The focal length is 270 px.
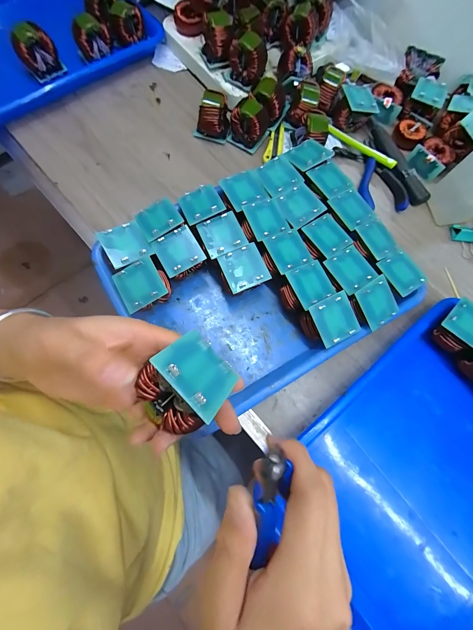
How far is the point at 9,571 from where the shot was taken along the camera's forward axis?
0.481 feet

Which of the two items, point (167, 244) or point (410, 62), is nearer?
point (167, 244)

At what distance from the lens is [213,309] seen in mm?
321

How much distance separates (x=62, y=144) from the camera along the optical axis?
1.230 ft

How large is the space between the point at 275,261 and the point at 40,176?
0.334 metres

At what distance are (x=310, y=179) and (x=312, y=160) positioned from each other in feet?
0.072

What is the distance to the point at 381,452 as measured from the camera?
288 mm

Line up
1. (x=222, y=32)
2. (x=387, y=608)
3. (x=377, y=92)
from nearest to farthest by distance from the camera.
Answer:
1. (x=387, y=608)
2. (x=222, y=32)
3. (x=377, y=92)

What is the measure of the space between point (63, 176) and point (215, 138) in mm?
216

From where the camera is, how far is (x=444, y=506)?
280 millimetres

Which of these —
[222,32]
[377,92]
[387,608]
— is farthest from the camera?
[377,92]

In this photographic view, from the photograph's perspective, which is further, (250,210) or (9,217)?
(9,217)

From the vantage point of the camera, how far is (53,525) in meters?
0.176

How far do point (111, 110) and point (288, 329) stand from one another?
423 mm

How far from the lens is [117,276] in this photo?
280 mm

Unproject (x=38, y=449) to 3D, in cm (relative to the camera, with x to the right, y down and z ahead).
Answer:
(-13.9, 9.5, 18.9)

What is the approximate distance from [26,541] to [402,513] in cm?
32.1

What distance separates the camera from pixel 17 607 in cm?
14.1

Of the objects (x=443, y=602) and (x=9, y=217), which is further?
(x=9, y=217)

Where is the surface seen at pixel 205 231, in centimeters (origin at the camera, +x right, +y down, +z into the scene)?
(-3.5, -9.4, 30.1)

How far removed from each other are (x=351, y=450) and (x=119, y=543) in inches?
9.32

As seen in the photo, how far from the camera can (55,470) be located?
0.193 meters

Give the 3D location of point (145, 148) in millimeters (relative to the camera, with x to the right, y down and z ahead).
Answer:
(-130, -239, 384)
